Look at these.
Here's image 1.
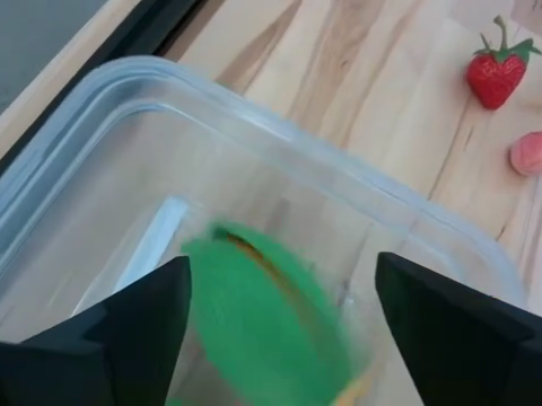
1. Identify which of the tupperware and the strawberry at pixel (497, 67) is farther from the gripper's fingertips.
The strawberry.
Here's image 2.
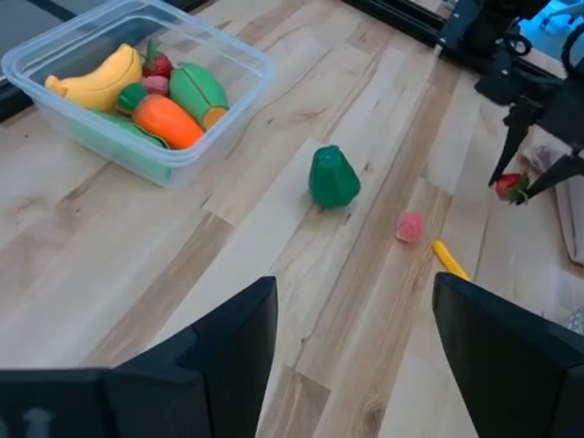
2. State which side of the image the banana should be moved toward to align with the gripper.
Right.
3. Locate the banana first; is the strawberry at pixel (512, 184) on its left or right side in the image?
Right.
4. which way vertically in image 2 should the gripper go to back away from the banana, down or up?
Down.
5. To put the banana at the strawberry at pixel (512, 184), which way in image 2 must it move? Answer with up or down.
Down.
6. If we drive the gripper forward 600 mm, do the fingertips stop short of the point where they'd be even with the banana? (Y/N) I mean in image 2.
N.
